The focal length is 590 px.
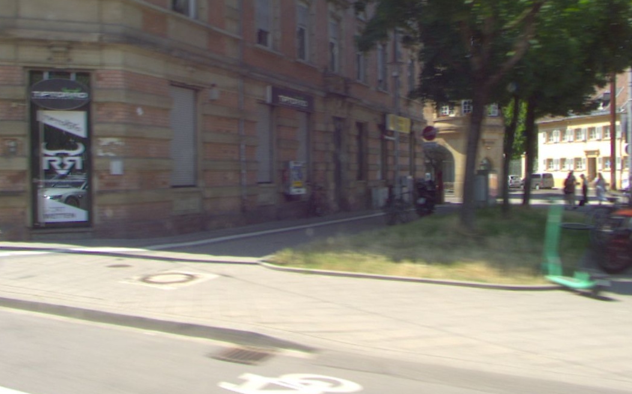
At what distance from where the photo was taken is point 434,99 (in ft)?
52.6

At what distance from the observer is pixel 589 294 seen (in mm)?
7368

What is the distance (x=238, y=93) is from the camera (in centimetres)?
1599

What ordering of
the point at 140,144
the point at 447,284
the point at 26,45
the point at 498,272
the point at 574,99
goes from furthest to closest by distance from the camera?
the point at 574,99 → the point at 140,144 → the point at 26,45 → the point at 498,272 → the point at 447,284

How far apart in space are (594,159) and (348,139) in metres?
52.3

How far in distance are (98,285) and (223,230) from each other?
7.12 meters

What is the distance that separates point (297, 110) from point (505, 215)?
7321 mm

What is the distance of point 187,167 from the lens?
1441 cm

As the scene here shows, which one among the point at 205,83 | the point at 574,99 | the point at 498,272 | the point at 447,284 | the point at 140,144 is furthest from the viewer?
the point at 574,99

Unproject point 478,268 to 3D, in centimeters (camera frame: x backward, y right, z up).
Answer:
(-872, 235, -99)

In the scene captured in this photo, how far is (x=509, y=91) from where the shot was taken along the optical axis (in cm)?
1531

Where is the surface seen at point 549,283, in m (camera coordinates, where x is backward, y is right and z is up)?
(-7.76, 2.98, -1.06)

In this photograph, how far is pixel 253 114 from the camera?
55.3 feet

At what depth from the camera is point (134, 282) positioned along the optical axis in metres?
7.84

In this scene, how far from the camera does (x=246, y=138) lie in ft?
54.3

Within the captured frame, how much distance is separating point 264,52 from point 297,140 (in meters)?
3.36

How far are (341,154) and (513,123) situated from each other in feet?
24.7

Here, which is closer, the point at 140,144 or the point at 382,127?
the point at 140,144

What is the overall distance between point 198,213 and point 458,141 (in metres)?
30.2

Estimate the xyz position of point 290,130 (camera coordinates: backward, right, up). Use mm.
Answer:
(-18986, -848, 2071)

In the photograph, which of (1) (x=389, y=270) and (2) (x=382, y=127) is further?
(2) (x=382, y=127)

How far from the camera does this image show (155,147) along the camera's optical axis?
513 inches
